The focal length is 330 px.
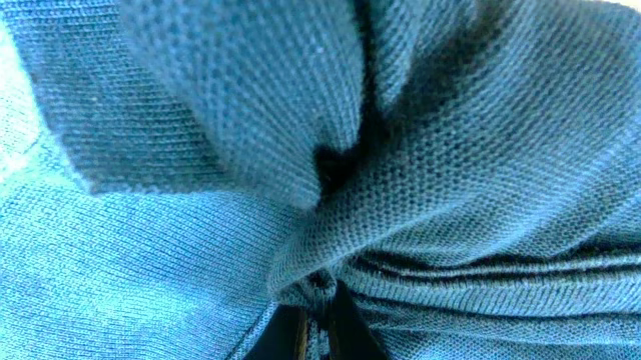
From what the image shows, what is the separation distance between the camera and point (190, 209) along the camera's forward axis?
3.29 inches

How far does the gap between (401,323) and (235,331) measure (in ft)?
0.170

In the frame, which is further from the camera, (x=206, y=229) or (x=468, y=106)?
(x=206, y=229)

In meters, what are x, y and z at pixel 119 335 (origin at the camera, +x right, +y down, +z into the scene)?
(-0.060, 0.046, 0.096)

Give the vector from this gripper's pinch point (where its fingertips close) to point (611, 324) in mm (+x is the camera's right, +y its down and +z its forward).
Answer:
(91, 11, 5)

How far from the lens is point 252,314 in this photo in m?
0.101

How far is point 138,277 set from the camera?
0.287 ft

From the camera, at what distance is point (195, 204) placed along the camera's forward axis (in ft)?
0.274

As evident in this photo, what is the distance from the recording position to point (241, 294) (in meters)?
0.098

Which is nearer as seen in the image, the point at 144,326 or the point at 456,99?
the point at 456,99

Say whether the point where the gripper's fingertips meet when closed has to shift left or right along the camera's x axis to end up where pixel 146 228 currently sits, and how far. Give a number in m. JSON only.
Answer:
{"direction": "left", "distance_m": 0.044}

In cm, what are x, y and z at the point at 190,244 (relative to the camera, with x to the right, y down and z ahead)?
(-3.5, 1.7, 8.7)

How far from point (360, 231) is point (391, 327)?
0.043 metres

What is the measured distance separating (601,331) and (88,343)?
156mm

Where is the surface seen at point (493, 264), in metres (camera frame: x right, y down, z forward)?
(0.048, 0.024, 0.091)

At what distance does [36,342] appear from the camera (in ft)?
0.295

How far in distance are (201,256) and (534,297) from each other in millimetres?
94

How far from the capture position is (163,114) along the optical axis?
0.069 metres

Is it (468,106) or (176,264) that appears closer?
(468,106)

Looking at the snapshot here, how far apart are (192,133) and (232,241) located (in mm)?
33

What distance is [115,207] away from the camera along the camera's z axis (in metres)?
0.080

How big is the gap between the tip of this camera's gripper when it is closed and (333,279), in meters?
0.010

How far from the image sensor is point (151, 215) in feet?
0.270

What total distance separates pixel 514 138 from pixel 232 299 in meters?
0.086
